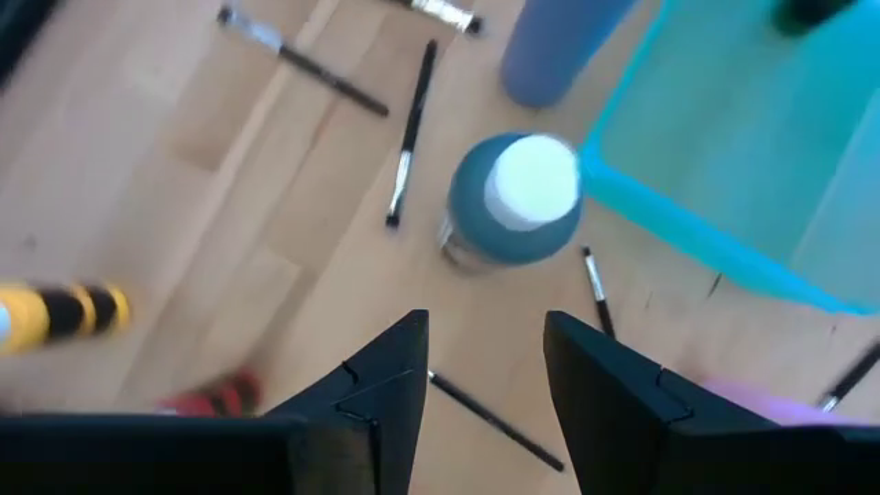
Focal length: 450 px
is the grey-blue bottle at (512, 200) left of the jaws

No

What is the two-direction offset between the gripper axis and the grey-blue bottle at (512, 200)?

10mm right, 24mm up

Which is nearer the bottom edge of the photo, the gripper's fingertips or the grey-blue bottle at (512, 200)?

The gripper's fingertips

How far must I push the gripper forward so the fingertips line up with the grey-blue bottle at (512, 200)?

~35mm

